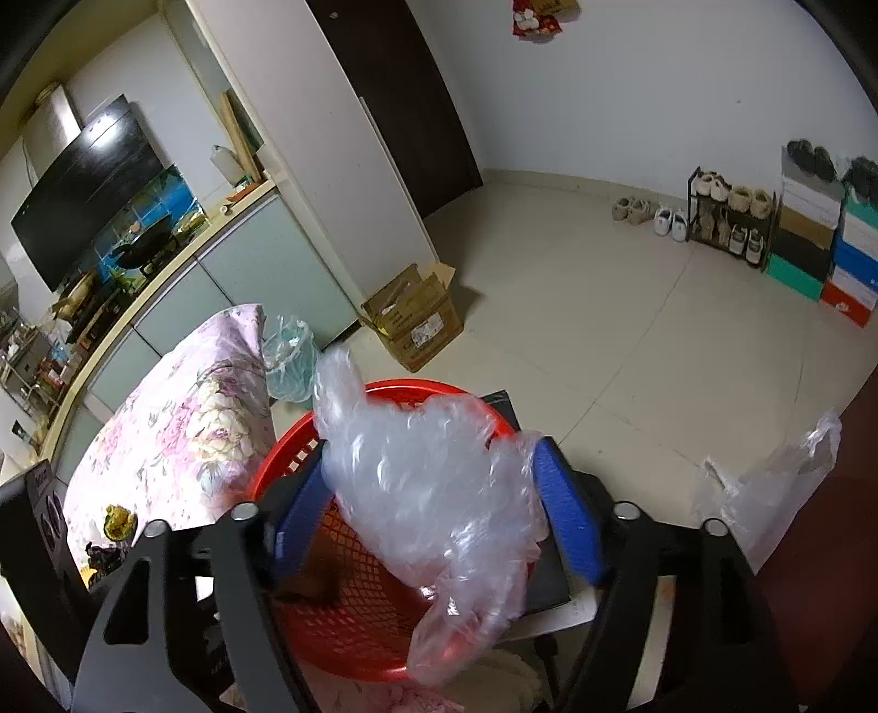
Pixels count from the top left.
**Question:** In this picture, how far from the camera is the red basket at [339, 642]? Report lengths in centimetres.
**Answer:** 16.3 centimetres, roughly.

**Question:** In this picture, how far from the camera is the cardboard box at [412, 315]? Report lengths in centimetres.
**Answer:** 110.3 centimetres, roughly.

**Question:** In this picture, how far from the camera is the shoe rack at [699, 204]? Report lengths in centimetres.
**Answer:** 97.8 centimetres, roughly.

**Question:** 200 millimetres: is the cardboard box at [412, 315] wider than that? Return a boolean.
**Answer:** True

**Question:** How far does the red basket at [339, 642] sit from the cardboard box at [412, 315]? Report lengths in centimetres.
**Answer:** I'd say 100.0 centimetres.

